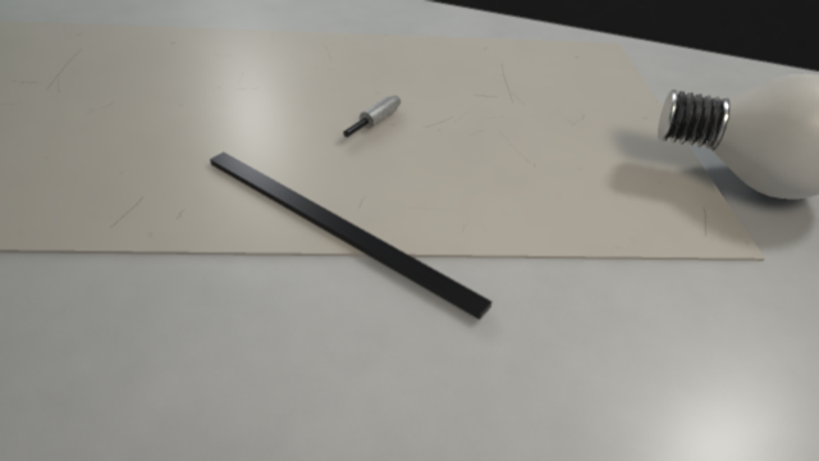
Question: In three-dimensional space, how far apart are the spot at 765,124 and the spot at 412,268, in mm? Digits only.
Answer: 174

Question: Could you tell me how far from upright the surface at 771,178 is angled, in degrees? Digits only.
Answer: 19

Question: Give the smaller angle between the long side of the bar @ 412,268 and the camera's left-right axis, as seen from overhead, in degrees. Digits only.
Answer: 37

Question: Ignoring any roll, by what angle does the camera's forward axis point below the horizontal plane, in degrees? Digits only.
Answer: 41

